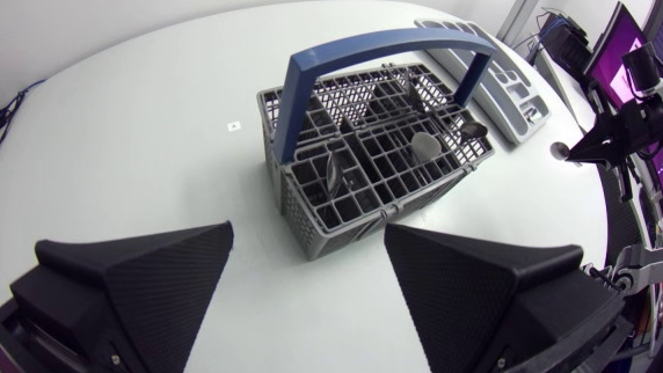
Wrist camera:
Question: Can you see whether the spot at pixel (413, 1) or the spot at pixel (387, 81) is farther from the camera?
Answer: the spot at pixel (413, 1)

Question: Can you see whether the spot at pixel (363, 326) or the basket at (372, 148) is farther from the camera?
Answer: the spot at pixel (363, 326)

Question: Can you see whether the spot at pixel (167, 124) or the spot at pixel (93, 262) is farther from the camera?
Answer: the spot at pixel (167, 124)

Question: What is the Euclidean distance between the spot at pixel (170, 182) and the basket at (372, 148)?
Answer: 252 millimetres

